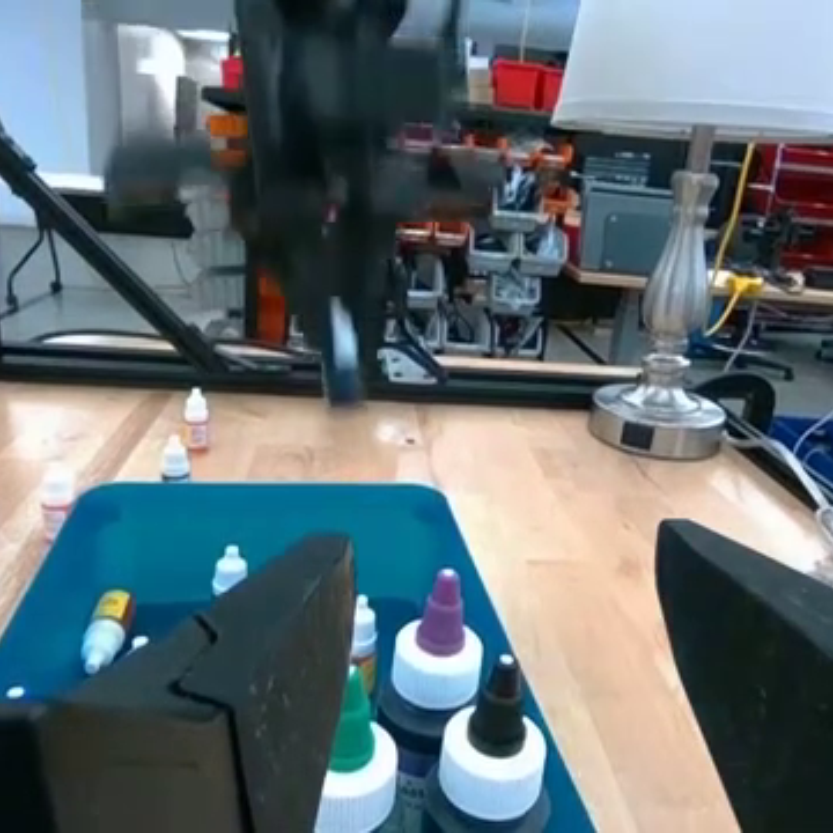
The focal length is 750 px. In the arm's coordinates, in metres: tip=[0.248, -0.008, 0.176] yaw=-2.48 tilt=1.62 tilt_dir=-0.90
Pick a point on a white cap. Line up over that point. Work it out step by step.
White cap: at (491, 785)
Spot straight below the gripper: below the picture
Gap right in the picture ≈ 0.011 m
Gap up in the picture ≈ 0.053 m
Picture right, in the arm's axes = (cos(yaw), sin(yaw)) = (cos(-2.48), sin(-2.48)) = (-0.789, -0.614)
Picture up, in the arm's axes = (-sin(yaw), cos(yaw)) = (0.614, -0.789)
Move = gap right · picture right + gap up · picture up = 0.011 · (-0.789, -0.614) + 0.053 · (0.614, -0.789) = (0.024, -0.049) m
Goal = tip + move = (0.248, -0.008) + (0.024, -0.049) = (0.272, -0.057) m
Length of the move = √(0.024² + (-0.049)²) = 0.055 m
Lined up before the move (within 0.02 m)? 0.055 ≥ 0.02, so no
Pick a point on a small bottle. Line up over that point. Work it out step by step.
Small bottle: at (105, 632)
Spot straight below the gripper: below the picture
Gap right in the picture ≈ -0.154 m
Gap up in the picture ≈ 0.203 m
Picture right, in the arm's axes = (cos(yaw), sin(yaw)) = (cos(-2.48), sin(-2.48)) = (-0.789, -0.614)
Picture up, in the arm's axes = (-sin(yaw), cos(yaw)) = (0.614, -0.789)
Move = gap right · picture right + gap up · picture up = -0.154 · (-0.789, -0.614) + 0.203 · (0.614, -0.789) = (0.246, -0.066) m
Goal = tip + move = (0.248, -0.008) + (0.246, -0.066) = (0.494, -0.074) m
Length of the move = √(0.246² + (-0.066)²) = 0.255 m
Lined up before the move (within 0.02 m)? 0.255 ≥ 0.02, so no
